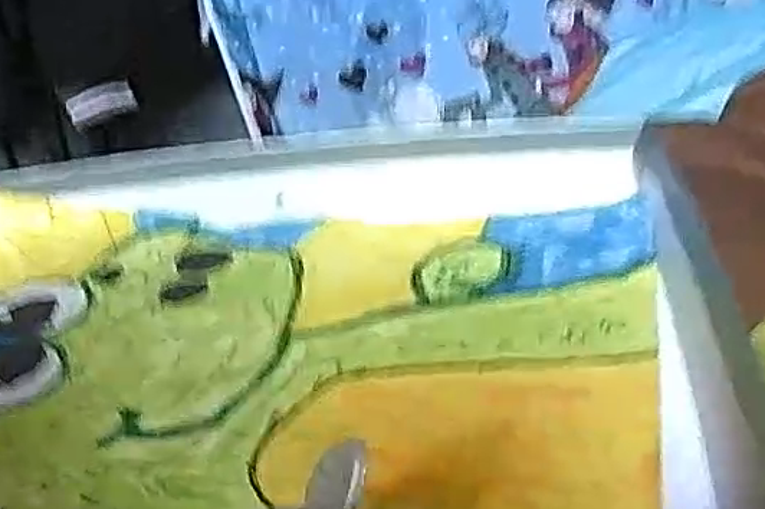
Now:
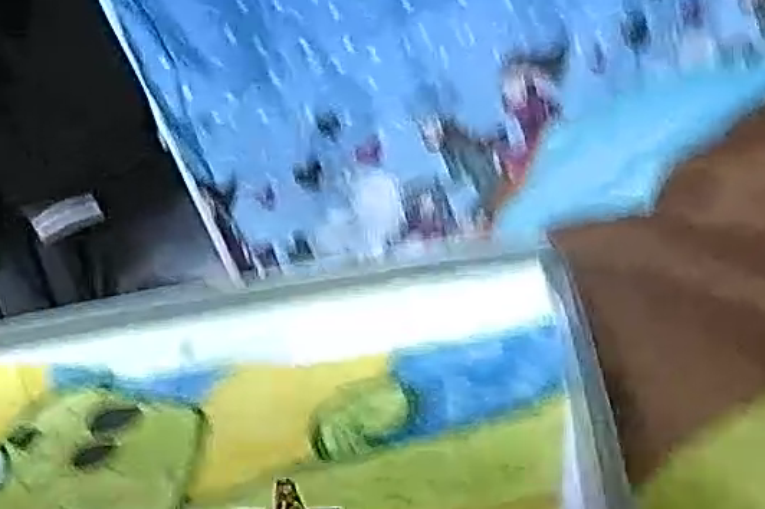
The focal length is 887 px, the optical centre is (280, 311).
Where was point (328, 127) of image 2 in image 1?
[376, 33]
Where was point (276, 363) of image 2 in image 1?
[369, 219]
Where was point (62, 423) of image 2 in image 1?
[148, 262]
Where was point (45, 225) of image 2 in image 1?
[78, 109]
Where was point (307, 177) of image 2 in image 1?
[351, 80]
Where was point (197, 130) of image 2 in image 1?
[249, 23]
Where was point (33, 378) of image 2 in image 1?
[115, 220]
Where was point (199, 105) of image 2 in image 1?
out of view
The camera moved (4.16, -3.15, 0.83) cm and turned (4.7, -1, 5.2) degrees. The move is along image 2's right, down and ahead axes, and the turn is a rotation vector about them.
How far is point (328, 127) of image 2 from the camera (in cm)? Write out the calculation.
In image 1: (376, 33)
Lens distortion: too large to triangulate
Depth by eye ≈ 86.2 cm
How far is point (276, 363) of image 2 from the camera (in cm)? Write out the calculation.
In image 1: (369, 219)
Lens distortion: small
With the camera's turn undone = (369, 219) rotated by (-4.7, 1, -5.2) degrees = (379, 284)
Shift in x = 379 − 276 = 103 px
Pixels from centre = 379 − 280 = 99 px
Depth = (focal length × move right − pixels from centre × move ahead) / shift = (887 × 4.16 − 99 × 0.83) / 103 = (3689.92 − 82.17) / 103 = 3607.75 / 103 = 35.0 cm
